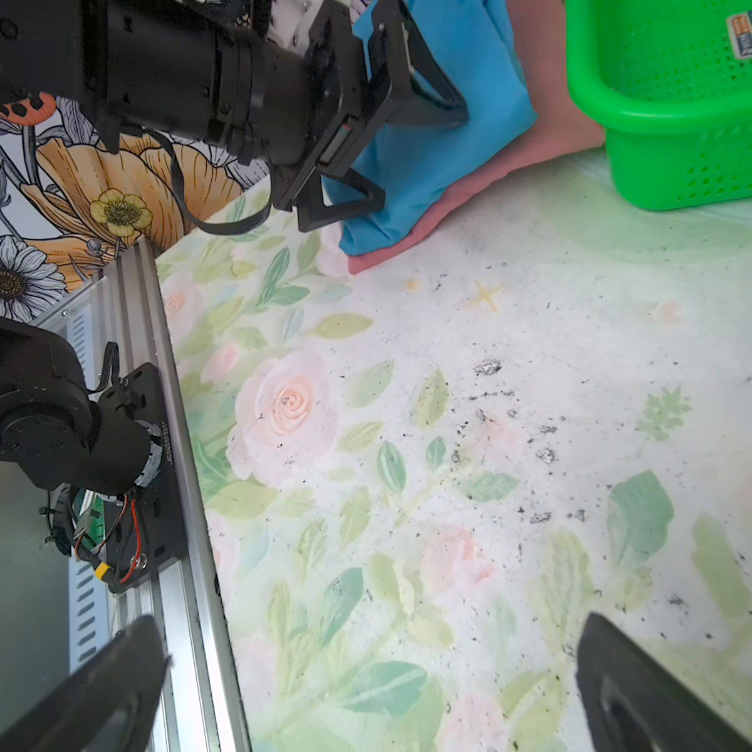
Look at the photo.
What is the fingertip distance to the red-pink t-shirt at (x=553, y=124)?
About 33.7 cm
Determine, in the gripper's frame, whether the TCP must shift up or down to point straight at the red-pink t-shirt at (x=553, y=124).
Up
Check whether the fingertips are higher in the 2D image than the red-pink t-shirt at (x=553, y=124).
No
